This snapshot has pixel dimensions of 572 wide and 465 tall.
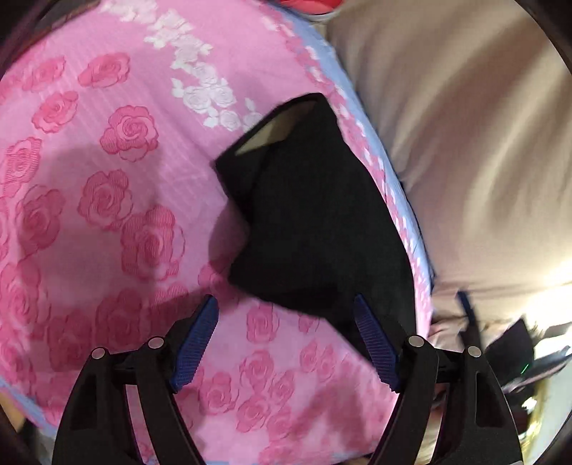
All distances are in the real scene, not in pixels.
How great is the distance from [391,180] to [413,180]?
7.7 cm

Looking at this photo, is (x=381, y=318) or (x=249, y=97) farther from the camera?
(x=249, y=97)

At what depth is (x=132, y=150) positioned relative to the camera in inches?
3.74

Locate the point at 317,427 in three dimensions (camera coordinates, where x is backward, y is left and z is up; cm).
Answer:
(-17.7, -3.3, -20.4)

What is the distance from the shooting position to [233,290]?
0.138 metres

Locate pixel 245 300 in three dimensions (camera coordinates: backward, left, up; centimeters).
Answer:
(-14.4, 2.8, -4.0)

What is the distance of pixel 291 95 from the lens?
8.96 inches

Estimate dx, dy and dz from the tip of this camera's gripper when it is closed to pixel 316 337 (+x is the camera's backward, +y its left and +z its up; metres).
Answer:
(-0.067, -0.028, -0.058)

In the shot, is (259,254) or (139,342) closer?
(139,342)

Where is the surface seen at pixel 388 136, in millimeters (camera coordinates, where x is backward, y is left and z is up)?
(-478, -258, 267)

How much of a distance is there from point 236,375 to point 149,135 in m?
0.162

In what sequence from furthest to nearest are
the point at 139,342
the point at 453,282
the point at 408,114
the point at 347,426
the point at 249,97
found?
the point at 453,282 > the point at 408,114 > the point at 347,426 > the point at 249,97 > the point at 139,342

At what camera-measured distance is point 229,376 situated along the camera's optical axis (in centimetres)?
12.2

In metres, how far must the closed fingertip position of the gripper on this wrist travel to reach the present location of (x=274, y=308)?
0.038

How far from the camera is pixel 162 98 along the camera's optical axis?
4.27 inches

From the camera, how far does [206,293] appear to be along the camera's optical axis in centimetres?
12.3

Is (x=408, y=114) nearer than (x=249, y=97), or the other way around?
(x=249, y=97)

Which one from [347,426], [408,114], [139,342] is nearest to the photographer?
[139,342]

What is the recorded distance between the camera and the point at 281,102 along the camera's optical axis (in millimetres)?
208

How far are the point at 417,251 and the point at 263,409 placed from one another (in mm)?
692

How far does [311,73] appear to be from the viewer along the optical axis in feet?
0.939

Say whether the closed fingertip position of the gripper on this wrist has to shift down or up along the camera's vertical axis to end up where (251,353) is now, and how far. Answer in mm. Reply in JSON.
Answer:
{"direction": "down", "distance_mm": 44}

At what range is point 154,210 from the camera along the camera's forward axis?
0.105 meters

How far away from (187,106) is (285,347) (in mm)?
197

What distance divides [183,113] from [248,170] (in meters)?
0.063

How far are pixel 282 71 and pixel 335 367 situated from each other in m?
0.364

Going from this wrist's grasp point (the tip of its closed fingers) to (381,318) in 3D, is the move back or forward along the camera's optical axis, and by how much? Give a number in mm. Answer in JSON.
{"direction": "back", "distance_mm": 43}
